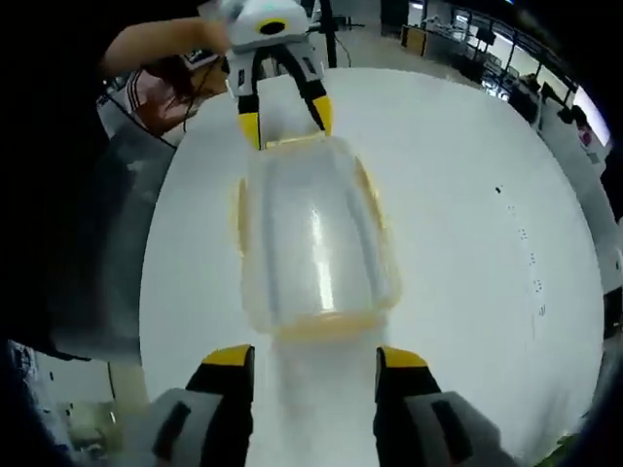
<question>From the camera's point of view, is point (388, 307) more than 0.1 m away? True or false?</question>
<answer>True</answer>
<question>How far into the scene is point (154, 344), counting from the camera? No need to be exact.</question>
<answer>Approximately 19 cm</answer>
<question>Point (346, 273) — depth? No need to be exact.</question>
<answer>Approximately 20 cm</answer>
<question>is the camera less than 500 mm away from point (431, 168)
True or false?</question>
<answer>True</answer>
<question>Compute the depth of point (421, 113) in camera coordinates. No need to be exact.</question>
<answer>Approximately 30 cm</answer>
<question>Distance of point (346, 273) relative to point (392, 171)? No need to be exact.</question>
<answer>Approximately 16 cm</answer>
